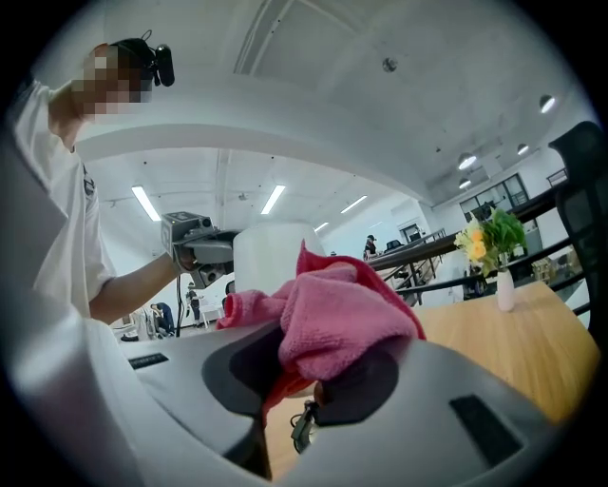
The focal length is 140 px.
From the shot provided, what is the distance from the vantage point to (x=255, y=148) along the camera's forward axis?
3.439 feet

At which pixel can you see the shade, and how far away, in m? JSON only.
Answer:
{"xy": [271, 258], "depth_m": 0.142}

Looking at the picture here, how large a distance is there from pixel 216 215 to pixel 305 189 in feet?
9.196

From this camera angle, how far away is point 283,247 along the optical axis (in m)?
0.145

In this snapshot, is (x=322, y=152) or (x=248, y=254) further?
(x=322, y=152)

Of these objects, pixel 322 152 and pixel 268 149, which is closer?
pixel 268 149

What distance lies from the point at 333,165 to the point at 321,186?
290.5 cm

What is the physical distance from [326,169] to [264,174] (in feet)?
5.309

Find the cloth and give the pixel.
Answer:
(342, 309)

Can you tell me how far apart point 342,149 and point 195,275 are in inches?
70.36

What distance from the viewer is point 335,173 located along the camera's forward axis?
379.8 cm

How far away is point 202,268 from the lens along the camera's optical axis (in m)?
0.224

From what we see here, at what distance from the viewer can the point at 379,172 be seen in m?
1.880

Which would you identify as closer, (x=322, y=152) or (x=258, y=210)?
(x=322, y=152)

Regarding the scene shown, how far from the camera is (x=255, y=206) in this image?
429.3 cm

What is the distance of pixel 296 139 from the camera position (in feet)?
3.576

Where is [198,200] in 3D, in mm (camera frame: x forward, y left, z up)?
(2971, 2591, 1032)

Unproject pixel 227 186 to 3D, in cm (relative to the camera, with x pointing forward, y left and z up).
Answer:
(307.3, 183.1, 132.9)

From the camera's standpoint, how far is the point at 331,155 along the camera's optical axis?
1.368 meters
